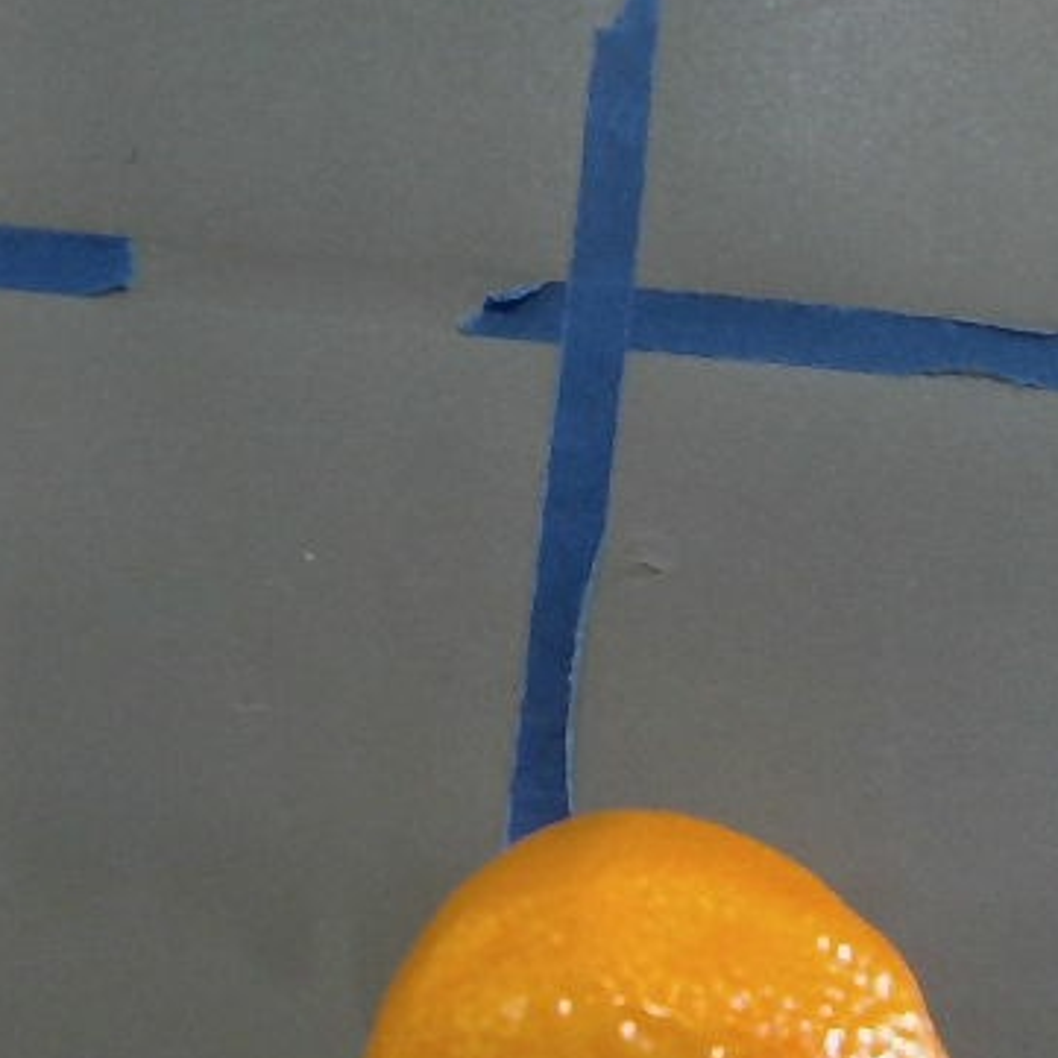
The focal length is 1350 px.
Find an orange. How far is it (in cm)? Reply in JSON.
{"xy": [646, 994], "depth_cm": 14.6}
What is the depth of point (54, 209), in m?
0.21
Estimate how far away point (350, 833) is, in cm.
20.3
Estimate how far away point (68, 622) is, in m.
0.21
